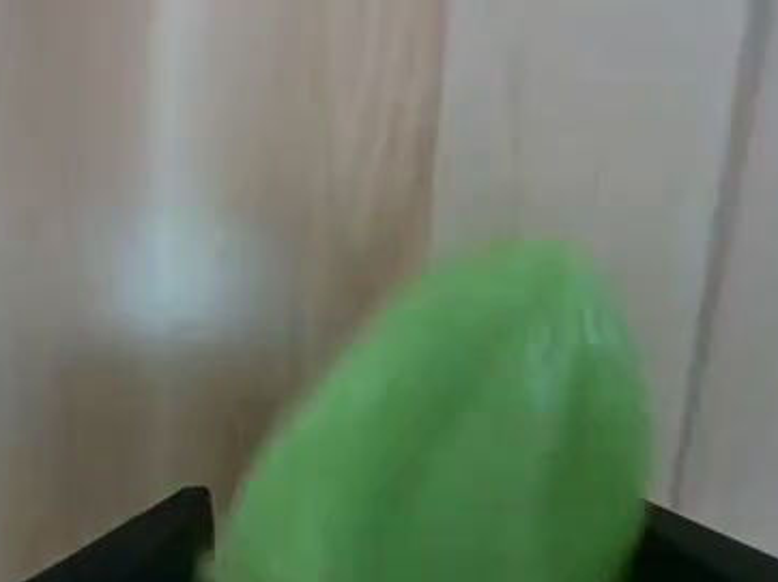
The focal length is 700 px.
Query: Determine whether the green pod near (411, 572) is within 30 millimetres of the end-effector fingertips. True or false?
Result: true
